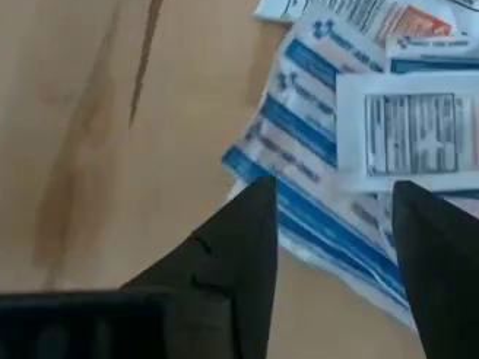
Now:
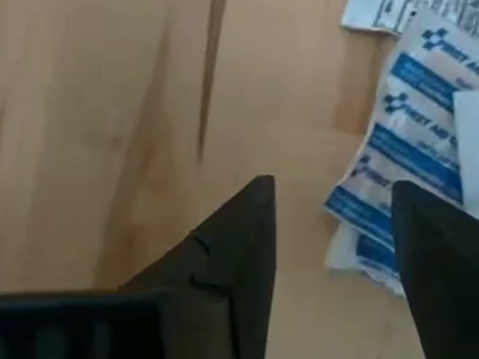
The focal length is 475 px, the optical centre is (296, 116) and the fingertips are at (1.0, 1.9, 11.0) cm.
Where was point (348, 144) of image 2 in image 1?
[247, 113]
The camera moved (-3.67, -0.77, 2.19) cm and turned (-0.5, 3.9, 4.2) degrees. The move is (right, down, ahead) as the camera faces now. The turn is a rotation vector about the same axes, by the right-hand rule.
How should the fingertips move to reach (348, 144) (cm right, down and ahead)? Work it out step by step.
Same point in image 1: (247, 113)
Lens distortion: small
With the camera's turn undone = (247, 113) rotated by (0.5, -3.9, -4.2) degrees = (214, 114)
Disparity in x = 214 - 348 = -134 px
Pixels from centre = 214 - 296 = -82 px
Depth = (focal length × move right - pixels from centre × move ahead) / disparity = (475 × (-3.67) - (-82) × 2.19) / (-134) = (-1743.25 - (-179.58)) / (-134) = -1563.67 / (-134) = 11.7 cm
Right of the camera = (x - centre x) × depth / focal length = (348 - 296) × 11.7 / 475 = 1.3 cm
Down from the camera = (y - centre y) × depth / focal length = (144 - 116) × 11.7 / 475 = 0.7 cm
Offset = (right, down, depth) - fingertips = (1.3, 0.7, 11.7) - (1.0, 1.9, 11.0) = (0.3, -1.2, 0.7) cm
Between the fingers? maybe
